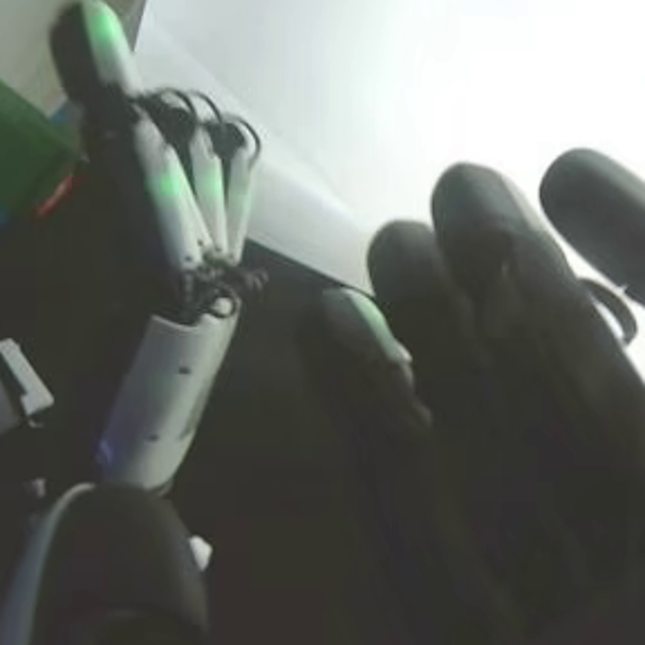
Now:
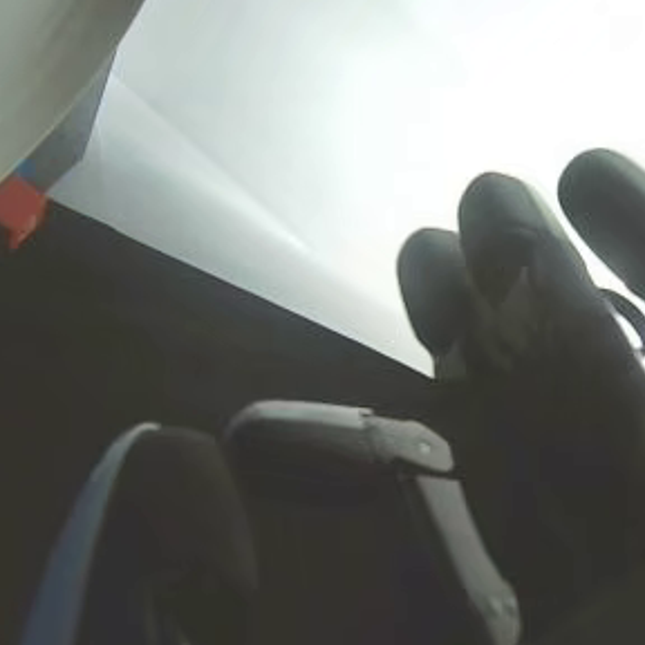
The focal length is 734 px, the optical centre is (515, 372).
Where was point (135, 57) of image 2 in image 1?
[166, 1]
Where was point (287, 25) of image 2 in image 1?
out of view
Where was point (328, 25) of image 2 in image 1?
out of view
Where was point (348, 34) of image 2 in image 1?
out of view
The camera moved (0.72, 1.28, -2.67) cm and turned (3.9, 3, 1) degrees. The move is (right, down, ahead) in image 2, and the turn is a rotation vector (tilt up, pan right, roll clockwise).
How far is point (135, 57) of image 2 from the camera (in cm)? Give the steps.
Same point in image 1: (166, 1)
Lens distortion: small
Corrected for the turn = (166, 1) rotated by (-3.9, -3, -1) degrees = (124, 59)
Parallax in x = 124 - 135 = -11 px
Pixels from centre = 124 - 515 = -391 px
Depth = (focal length * move right - pixels from centre * move ahead) / parallax = (734 * 0.72 - (-391) * (-2.67)) / (-11) = (528.48 - 1043.97) / (-11) = -515.49 / (-11) = 46.9 cm
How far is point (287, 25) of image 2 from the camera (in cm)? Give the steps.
Same point in image 1: out of view, so can't triangulate
Estimated depth ≈ 43.8 cm
